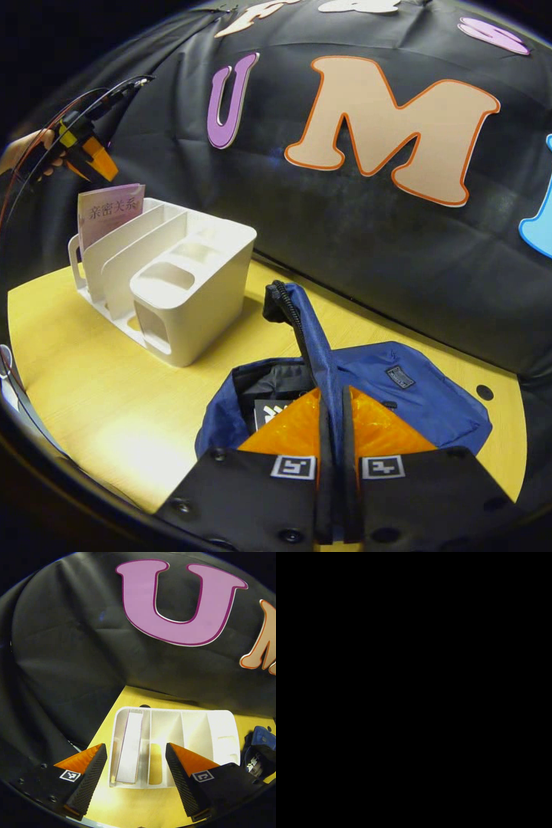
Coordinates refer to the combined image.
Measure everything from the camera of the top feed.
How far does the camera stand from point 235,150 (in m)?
0.510

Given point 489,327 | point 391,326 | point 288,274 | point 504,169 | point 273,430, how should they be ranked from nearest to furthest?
1. point 273,430
2. point 504,169
3. point 489,327
4. point 391,326
5. point 288,274

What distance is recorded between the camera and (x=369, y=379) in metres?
0.336

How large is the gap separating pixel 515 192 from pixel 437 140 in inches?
6.95

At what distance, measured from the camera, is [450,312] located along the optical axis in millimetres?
436

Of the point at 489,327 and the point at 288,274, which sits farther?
the point at 288,274

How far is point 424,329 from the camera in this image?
496 millimetres

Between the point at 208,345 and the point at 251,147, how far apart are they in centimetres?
46.9

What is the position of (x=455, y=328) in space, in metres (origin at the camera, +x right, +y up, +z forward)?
(0.405, -0.139, 0.443)

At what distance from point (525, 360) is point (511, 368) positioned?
54 millimetres

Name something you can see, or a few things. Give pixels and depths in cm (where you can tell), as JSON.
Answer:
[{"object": "schoolbag", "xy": [413, 391], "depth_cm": 30.4}, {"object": "white bookshelf", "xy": [168, 276], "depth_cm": 36.1}, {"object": "yellow table", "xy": [99, 383]}]

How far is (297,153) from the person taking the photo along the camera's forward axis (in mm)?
452

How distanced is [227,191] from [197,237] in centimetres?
22.3

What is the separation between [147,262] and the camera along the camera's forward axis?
44.2cm

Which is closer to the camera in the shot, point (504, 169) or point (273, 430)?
point (273, 430)

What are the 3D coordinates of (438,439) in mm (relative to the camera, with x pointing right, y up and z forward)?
(206, -265, 213)

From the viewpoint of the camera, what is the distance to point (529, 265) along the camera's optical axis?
10.93 inches

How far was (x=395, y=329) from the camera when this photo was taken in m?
0.531
